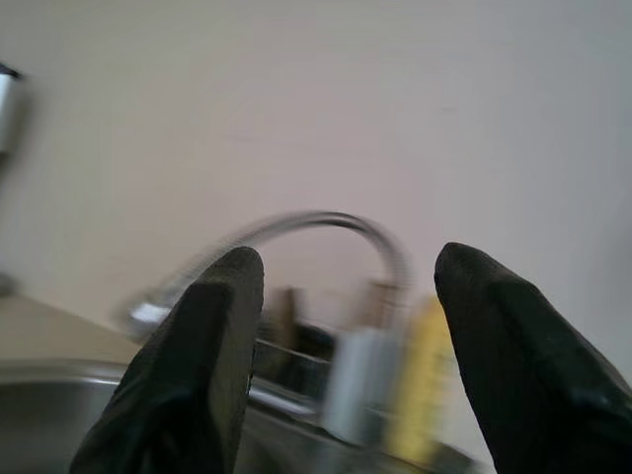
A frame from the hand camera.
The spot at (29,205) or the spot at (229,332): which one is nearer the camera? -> the spot at (229,332)
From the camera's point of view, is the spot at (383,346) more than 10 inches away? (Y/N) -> Y
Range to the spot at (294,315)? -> about 19.6 inches
